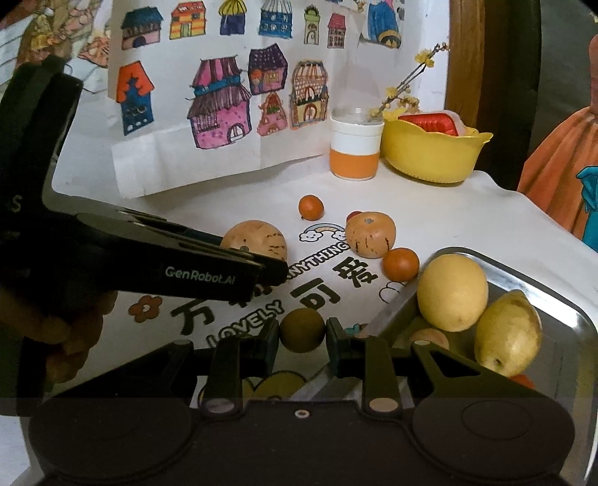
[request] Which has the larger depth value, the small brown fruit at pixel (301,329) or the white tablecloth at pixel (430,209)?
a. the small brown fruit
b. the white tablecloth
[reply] b. the white tablecloth
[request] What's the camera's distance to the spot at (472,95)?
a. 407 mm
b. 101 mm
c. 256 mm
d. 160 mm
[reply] a. 407 mm
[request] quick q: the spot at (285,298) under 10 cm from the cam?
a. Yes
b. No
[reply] b. No
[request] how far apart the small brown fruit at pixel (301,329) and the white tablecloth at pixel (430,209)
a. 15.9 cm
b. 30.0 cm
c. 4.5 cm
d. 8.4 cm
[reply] b. 30.0 cm
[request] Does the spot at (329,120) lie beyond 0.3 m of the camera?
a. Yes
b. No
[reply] a. Yes
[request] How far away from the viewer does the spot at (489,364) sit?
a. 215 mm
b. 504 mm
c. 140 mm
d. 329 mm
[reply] c. 140 mm
